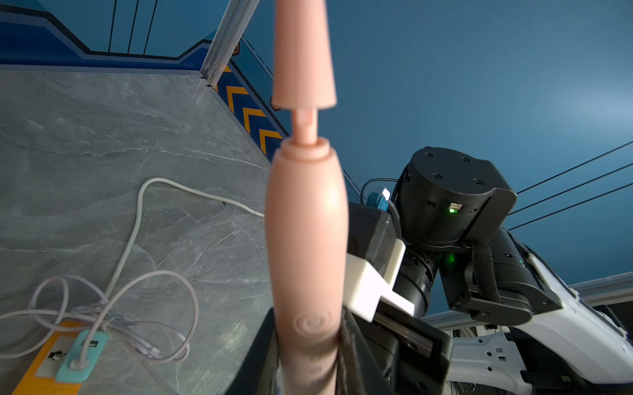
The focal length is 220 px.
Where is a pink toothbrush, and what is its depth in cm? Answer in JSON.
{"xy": [308, 323], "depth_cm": 6.6}
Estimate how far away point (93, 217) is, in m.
0.333
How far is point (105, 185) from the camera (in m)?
0.362
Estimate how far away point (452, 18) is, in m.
0.428
